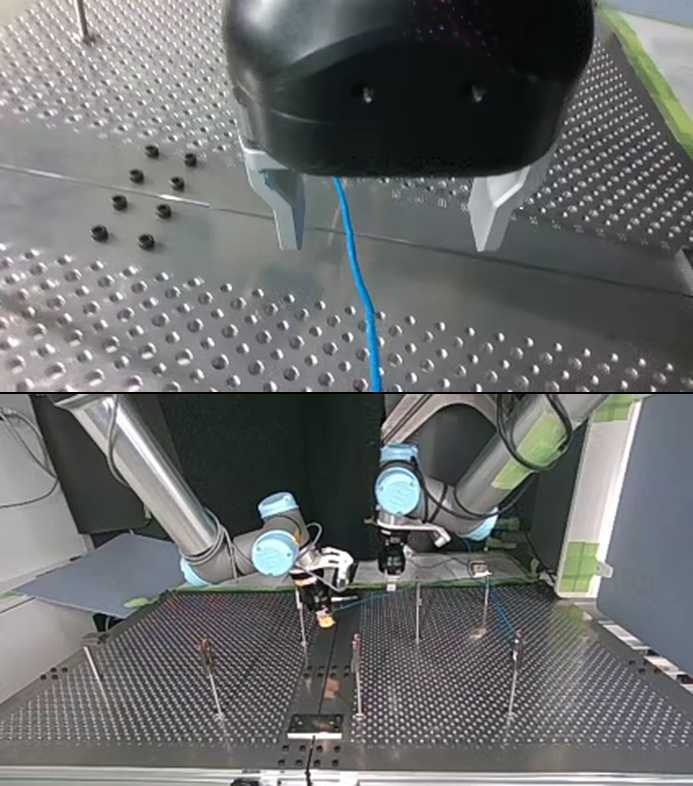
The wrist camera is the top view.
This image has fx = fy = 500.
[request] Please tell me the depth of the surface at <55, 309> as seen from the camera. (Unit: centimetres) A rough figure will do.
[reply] 28
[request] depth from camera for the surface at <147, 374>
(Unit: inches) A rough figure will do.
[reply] 10
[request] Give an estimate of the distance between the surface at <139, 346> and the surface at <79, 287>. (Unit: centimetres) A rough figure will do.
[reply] 6
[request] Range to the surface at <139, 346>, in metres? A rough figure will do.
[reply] 0.28
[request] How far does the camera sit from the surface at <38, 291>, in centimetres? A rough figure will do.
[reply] 29
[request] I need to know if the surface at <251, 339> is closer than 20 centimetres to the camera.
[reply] No
